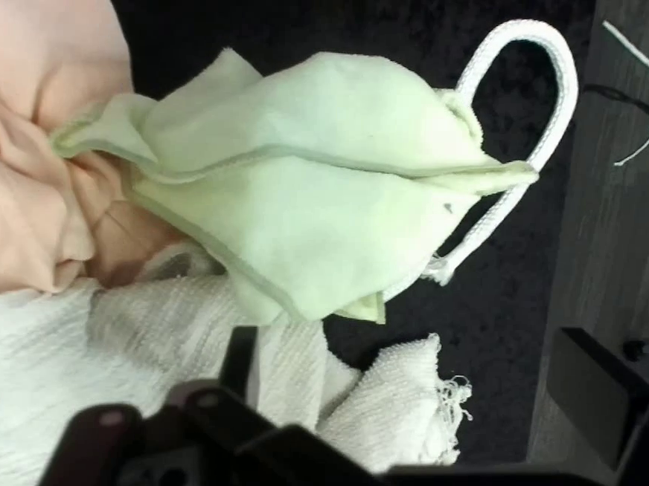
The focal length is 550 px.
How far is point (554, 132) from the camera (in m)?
0.41
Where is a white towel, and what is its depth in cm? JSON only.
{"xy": [26, 363], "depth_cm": 22.6}
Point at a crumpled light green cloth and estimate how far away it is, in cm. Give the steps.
Location: (301, 201)
Endpoints: (210, 254), (382, 57)
Size in pixels = sqrt((382 - 210)**2 + (254 - 57)**2) = 262 px
Real size ~ 12.6 cm
Depth = focal length * real size / size in pixels = 550 * 12.6 / 262 = 26.5 cm
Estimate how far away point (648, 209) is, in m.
1.78
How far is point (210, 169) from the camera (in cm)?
23.9
